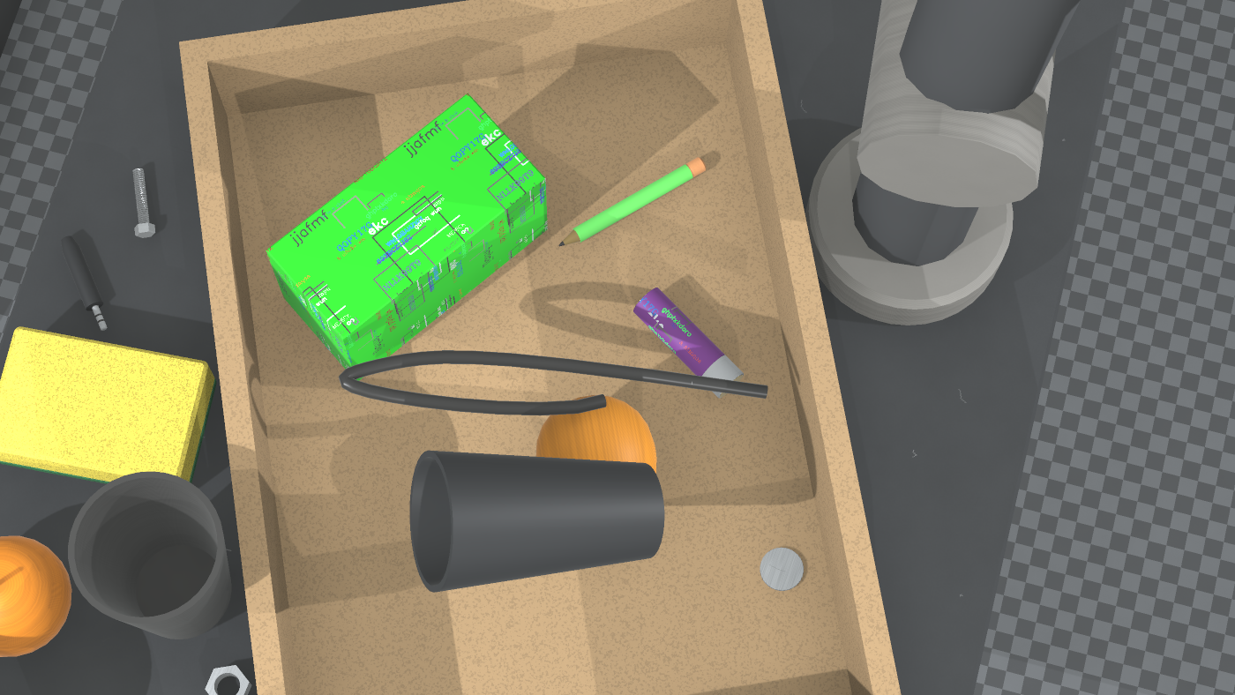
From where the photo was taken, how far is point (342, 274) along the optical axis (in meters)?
1.173

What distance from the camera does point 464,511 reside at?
107.8cm

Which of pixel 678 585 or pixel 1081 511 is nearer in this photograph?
pixel 678 585

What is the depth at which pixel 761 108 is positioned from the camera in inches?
47.55

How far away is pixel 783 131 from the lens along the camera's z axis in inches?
47.40

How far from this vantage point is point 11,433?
1195mm

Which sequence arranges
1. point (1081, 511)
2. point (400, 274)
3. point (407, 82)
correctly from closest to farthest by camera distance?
1. point (400, 274)
2. point (407, 82)
3. point (1081, 511)

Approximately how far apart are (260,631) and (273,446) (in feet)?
0.430

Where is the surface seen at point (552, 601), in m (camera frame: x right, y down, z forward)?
(-0.033, 0.129, 1.204)

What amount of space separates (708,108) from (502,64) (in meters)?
0.114

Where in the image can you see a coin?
[782,569]

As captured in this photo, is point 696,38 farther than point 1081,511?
No

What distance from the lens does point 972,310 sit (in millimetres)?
1256

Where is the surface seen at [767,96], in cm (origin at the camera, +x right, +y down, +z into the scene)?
(7.7, -12.8, 121.0)

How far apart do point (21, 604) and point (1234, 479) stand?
1.084 m

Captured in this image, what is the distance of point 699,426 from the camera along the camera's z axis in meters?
1.232

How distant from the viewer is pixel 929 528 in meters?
1.221

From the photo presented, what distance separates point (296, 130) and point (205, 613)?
0.280 metres

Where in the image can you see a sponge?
(101,407)
